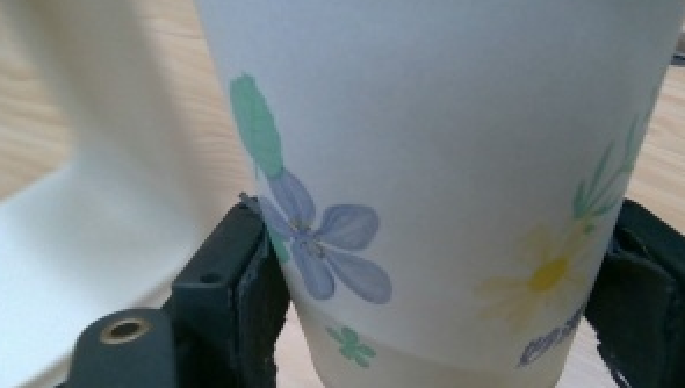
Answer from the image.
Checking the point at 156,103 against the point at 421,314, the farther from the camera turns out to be the point at 156,103.
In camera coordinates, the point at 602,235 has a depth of 6.6 centimeters.
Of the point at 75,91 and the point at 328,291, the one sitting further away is the point at 75,91.
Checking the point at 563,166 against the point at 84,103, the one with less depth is the point at 563,166.
